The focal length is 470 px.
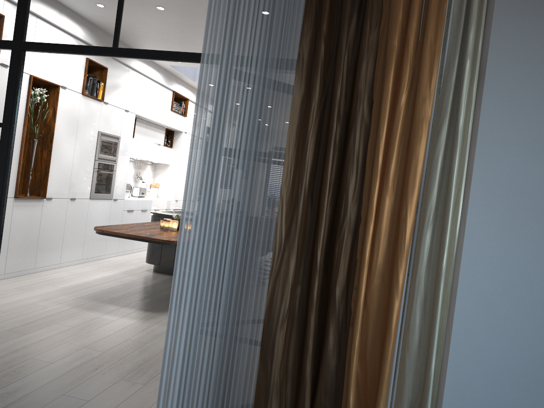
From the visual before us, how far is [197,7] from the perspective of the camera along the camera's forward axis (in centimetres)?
272

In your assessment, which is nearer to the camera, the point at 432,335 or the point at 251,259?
the point at 432,335

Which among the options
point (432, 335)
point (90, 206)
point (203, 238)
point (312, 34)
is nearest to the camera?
point (432, 335)

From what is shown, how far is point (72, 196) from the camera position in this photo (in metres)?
6.50

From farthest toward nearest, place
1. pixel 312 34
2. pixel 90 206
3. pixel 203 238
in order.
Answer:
pixel 90 206, pixel 203 238, pixel 312 34

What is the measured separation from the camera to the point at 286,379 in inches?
85.3

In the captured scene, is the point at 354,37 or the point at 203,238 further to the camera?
the point at 203,238

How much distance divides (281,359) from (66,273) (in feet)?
15.9

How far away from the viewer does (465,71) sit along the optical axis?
2.09m

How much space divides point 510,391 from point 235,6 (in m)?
2.25

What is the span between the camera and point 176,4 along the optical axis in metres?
2.75

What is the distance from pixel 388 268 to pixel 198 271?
3.08 feet

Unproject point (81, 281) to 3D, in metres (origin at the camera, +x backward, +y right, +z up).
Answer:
(-5.81, -2.36, -1.11)

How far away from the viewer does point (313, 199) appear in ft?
7.24

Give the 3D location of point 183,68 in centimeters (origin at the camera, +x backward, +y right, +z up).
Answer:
(-874, -164, 229)

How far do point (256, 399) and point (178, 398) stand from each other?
0.52m

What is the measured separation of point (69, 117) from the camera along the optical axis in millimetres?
6235

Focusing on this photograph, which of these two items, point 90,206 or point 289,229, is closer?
point 289,229

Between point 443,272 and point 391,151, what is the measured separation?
1.90 feet

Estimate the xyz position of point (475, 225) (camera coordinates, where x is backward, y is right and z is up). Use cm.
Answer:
(-216, 93, -16)

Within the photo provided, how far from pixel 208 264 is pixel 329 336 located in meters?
0.69

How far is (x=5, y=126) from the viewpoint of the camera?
2970mm

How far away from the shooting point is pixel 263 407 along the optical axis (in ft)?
6.92
